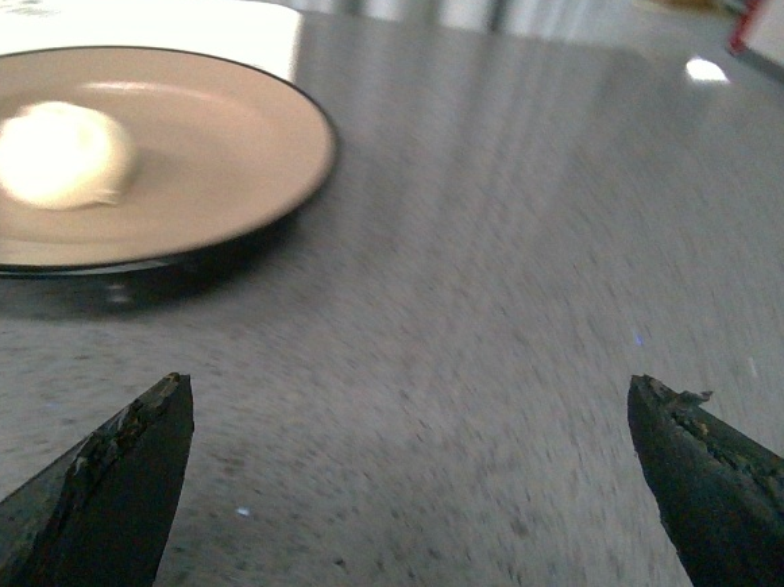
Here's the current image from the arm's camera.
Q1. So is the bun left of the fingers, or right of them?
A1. left

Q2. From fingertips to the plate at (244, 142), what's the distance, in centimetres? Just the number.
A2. 23.9

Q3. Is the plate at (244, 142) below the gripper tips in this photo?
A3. no

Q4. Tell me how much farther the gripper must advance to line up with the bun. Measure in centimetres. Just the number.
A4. 14.5

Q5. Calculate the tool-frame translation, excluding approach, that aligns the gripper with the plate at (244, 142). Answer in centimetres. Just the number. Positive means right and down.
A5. [-7.1, 2.1]

